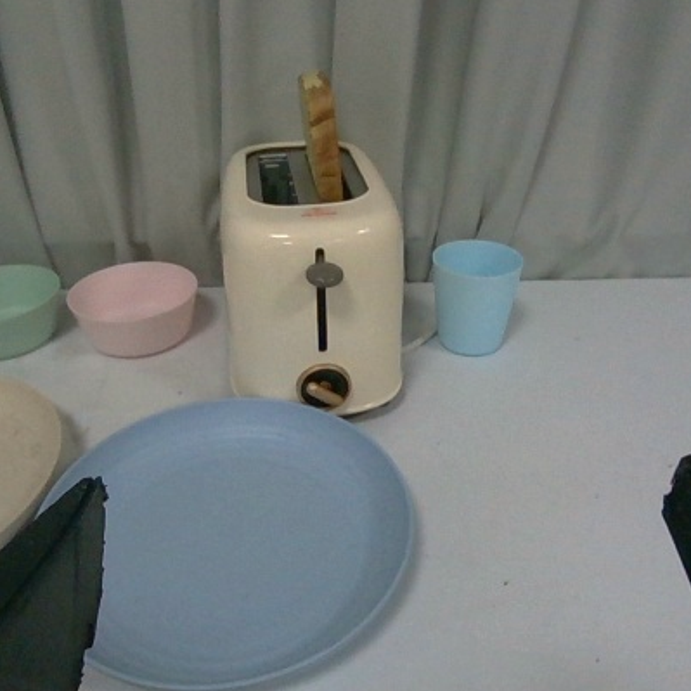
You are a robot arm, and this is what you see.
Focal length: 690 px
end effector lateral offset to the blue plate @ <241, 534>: Left by 5 cm.
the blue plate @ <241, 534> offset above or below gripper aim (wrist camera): Down by 26 cm.
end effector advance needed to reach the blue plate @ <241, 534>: 23 cm.
